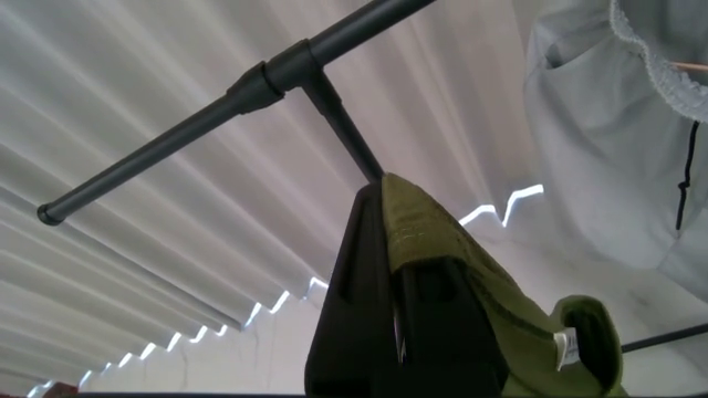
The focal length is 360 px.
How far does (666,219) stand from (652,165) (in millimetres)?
89

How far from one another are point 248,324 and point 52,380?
1.41m

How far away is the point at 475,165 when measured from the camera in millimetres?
1277

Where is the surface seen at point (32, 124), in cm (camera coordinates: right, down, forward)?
(-92.8, -22.0, 103.3)

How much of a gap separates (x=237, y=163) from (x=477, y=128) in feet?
2.68

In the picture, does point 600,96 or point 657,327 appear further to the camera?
point 657,327

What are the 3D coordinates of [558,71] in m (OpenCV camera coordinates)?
(0.267, -0.167, 0.460)

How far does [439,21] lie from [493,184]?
0.66 meters

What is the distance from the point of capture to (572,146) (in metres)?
0.53

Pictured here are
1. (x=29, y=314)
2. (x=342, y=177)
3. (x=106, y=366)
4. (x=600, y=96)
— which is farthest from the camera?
(x=106, y=366)

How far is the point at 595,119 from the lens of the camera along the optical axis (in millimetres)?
473

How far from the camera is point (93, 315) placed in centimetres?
166.9

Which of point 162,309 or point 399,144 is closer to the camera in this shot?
point 399,144

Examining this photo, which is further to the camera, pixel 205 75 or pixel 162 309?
pixel 162 309

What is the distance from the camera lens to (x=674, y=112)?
0.39 meters

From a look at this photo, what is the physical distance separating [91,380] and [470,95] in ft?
8.40

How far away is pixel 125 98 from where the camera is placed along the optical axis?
1009 mm

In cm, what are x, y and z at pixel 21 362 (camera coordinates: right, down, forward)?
(-179.7, 88.4, 193.8)

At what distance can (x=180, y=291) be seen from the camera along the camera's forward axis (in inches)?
62.09

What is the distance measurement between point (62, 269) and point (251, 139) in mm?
997

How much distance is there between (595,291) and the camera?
3.615 feet

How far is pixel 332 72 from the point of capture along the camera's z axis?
1018 mm

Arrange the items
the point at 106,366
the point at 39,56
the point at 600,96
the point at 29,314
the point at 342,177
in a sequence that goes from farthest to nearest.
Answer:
the point at 106,366 > the point at 29,314 > the point at 342,177 > the point at 39,56 > the point at 600,96
